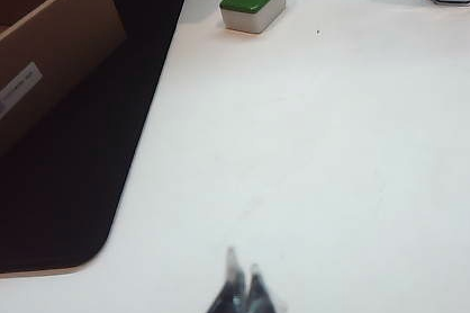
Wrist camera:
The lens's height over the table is 20.0 cm.
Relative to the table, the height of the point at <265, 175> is 0.0 cm.
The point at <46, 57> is 3.6 cm above the table.
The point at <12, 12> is 1.8 cm above the table.
